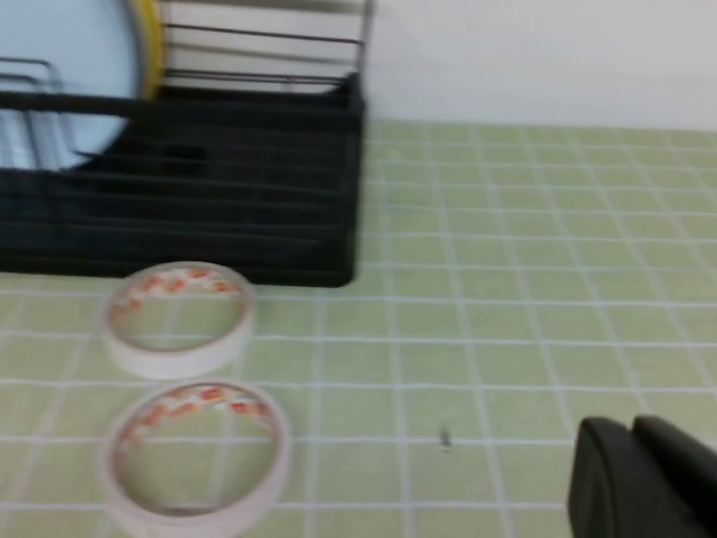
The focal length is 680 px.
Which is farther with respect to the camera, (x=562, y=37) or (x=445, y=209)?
(x=562, y=37)

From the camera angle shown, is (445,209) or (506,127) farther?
(506,127)

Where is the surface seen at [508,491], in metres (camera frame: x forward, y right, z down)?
(0.352, 0.078, 0.107)

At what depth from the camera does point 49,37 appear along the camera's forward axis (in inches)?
19.94

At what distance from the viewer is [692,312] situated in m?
0.47

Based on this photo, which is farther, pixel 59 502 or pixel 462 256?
pixel 462 256

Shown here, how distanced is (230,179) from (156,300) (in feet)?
0.46

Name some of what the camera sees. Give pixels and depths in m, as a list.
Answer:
- rack [225,214]: 0.502 m

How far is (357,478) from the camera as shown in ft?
1.16

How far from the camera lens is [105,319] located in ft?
1.34

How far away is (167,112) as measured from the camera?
15.29 inches

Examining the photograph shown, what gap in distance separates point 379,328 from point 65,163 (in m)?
0.28

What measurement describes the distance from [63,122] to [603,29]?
0.49 metres

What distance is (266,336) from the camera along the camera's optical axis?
0.43m

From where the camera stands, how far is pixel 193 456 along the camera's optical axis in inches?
14.02

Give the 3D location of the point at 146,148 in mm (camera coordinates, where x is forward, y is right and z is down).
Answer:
(572, -176, -113)

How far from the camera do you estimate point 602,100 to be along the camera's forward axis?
27.23 inches

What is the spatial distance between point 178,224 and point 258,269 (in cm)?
6.5
